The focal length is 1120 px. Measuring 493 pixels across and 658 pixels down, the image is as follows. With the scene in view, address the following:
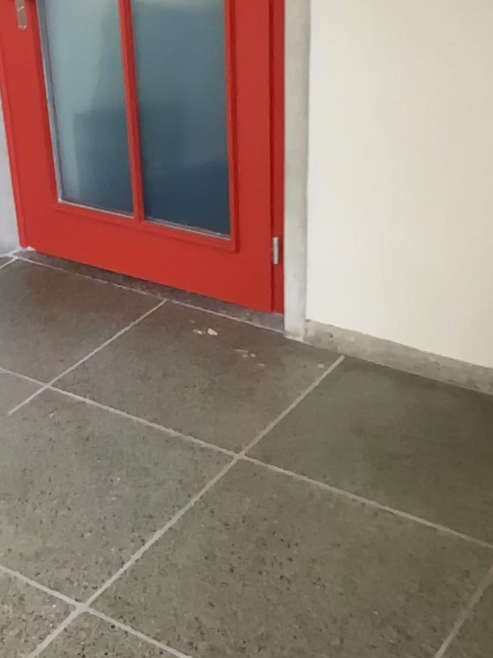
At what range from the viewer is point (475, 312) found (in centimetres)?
323

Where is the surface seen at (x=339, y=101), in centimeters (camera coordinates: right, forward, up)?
(26, 317, 64)

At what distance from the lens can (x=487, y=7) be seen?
283cm

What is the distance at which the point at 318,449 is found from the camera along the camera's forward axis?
3071mm

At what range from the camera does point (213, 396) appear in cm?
330

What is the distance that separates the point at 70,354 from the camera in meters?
3.53

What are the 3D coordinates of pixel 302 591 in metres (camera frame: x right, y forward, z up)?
(0.13, 2.60, -0.60)

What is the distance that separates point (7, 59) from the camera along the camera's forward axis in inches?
150

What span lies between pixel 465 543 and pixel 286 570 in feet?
1.42

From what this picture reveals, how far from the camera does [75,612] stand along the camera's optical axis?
2.54 m

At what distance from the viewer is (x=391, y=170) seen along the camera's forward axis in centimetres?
318

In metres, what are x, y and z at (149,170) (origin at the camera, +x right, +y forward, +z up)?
(-0.33, 3.79, 0.54)

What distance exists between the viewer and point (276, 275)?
360cm
